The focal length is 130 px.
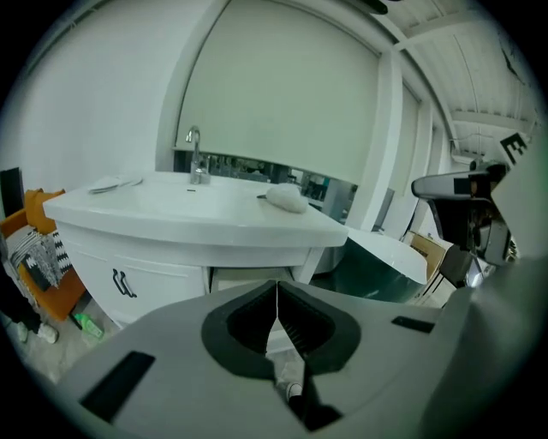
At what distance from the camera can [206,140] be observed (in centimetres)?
69.0

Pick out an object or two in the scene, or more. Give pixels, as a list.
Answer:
- sink (193,203)

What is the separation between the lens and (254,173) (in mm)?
1356

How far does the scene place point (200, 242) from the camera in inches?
9.11

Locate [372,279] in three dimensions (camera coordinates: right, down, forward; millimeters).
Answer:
(499, 312, 532)

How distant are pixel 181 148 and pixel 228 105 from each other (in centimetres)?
40.4

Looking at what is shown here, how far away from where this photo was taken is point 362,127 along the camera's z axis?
34.54 inches

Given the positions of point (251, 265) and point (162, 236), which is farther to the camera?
point (251, 265)

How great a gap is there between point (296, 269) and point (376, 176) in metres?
1.155

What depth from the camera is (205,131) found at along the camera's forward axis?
26.23 inches

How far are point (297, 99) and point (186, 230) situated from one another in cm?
102.5

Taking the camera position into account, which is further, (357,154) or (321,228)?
(357,154)

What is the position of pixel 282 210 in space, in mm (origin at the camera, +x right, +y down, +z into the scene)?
(26, -28, 467)

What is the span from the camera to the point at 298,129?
791 millimetres

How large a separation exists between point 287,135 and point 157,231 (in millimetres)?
896

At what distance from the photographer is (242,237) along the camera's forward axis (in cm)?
25.0

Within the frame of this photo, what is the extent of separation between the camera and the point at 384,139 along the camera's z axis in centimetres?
84.8

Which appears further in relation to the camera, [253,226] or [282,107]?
[282,107]
